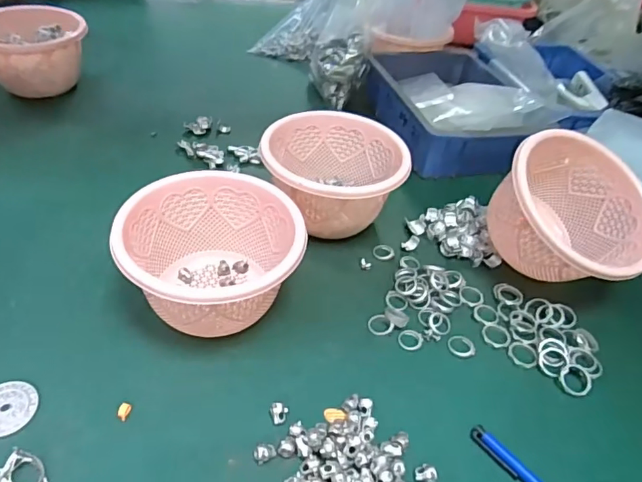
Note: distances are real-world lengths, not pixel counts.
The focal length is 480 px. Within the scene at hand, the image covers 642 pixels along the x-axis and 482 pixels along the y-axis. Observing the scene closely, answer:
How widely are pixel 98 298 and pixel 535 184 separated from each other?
46.3cm

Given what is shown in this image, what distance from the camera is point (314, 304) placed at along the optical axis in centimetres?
44.5

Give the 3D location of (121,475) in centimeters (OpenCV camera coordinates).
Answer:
(-13.4, 15.7, 31.9)

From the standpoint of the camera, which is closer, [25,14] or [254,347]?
[254,347]

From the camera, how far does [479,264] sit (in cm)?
50.9

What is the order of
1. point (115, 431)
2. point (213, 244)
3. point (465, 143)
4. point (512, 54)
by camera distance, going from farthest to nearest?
1. point (512, 54)
2. point (465, 143)
3. point (213, 244)
4. point (115, 431)

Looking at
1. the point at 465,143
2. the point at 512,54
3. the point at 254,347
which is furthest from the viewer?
the point at 512,54

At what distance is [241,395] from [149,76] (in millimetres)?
572

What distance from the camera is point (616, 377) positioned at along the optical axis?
1.401 feet

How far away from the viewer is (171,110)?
0.677 meters

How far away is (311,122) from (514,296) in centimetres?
27.7

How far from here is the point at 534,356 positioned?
0.428m

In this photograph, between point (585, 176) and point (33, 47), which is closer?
point (585, 176)

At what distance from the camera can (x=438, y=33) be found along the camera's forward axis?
2.458 ft

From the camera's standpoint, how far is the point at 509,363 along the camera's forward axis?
1.399 feet

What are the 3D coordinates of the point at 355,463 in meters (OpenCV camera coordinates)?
(0.023, 0.153, 0.337)

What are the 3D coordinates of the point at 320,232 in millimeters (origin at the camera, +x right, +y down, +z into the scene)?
(-1, -9, 487)

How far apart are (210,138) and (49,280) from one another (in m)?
0.288

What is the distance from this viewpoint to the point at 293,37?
84.7 cm

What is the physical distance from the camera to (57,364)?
37.5 cm

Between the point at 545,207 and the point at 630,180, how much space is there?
8.1 cm

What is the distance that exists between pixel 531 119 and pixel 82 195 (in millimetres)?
549

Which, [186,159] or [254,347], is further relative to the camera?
[186,159]
